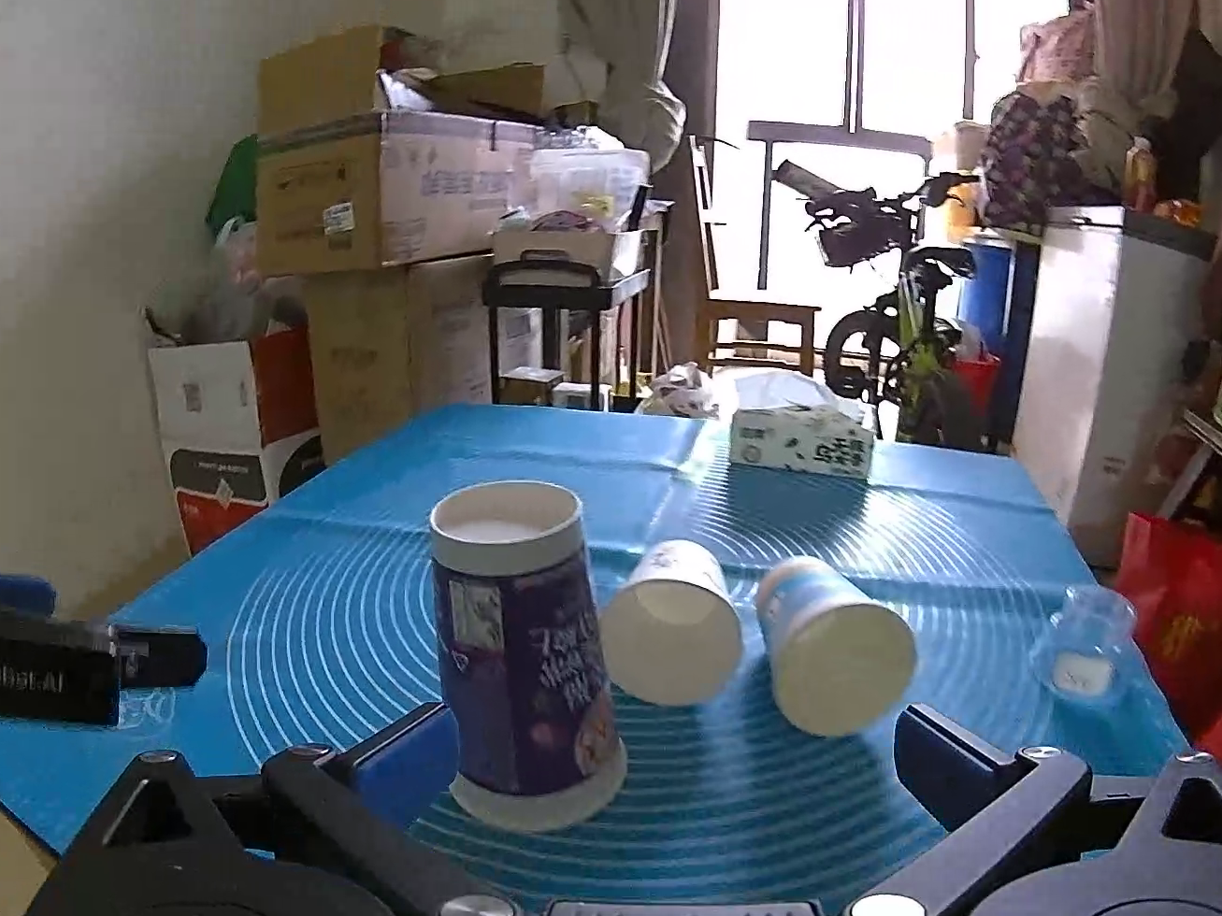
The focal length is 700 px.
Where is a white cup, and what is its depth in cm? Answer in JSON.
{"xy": [841, 655], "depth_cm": 31.1}
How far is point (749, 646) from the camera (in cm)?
39.4
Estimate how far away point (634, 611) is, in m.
0.33
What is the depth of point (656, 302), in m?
2.07
